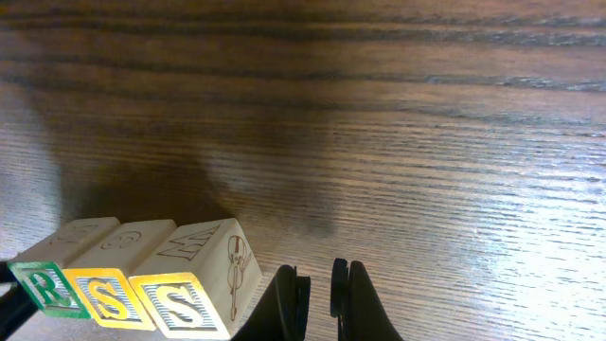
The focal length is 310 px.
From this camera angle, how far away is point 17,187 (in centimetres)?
15.0

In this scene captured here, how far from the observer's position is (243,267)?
118mm

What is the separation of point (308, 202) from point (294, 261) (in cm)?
2.9

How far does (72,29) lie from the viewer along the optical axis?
0.105m

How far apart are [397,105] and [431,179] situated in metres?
0.025

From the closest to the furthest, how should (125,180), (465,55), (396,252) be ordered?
1. (465,55)
2. (396,252)
3. (125,180)

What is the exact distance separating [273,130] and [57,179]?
11.2 centimetres

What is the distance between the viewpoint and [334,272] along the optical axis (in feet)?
0.275

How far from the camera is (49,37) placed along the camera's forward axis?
109 mm

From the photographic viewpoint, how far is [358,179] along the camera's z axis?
0.100m

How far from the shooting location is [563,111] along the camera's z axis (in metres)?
0.077

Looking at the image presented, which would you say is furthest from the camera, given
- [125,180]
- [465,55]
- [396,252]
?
[125,180]

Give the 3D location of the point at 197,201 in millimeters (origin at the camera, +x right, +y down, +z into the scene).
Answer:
(-41, 13, 122)

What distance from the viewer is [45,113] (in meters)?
0.124

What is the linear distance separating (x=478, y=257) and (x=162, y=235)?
11.6 cm

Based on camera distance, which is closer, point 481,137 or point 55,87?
point 481,137

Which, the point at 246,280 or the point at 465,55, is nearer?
the point at 465,55

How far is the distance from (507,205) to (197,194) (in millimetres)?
107

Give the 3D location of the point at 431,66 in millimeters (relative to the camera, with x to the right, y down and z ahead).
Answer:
(35, -27, 81)

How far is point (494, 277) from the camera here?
0.333 ft

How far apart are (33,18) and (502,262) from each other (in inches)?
7.09

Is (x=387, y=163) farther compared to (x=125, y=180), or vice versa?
(x=125, y=180)

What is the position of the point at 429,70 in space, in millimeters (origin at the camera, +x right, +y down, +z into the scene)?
(34, -26, 81)
